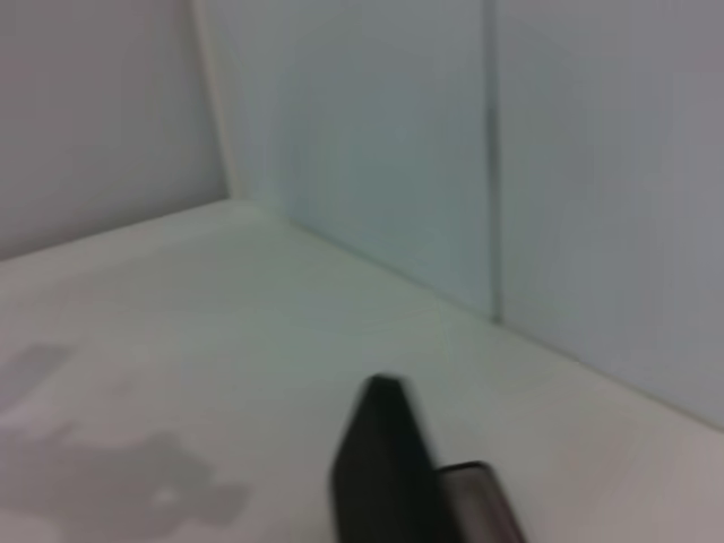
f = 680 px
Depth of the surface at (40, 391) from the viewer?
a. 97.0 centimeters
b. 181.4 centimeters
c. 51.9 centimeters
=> c
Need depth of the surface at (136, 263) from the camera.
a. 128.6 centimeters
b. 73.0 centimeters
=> b
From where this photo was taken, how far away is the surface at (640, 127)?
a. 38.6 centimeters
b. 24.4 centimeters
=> a
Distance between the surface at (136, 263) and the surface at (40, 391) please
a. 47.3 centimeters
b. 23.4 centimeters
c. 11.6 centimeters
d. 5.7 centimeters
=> b
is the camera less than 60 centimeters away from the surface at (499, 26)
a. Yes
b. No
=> a
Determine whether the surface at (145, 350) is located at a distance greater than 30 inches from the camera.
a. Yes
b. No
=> b
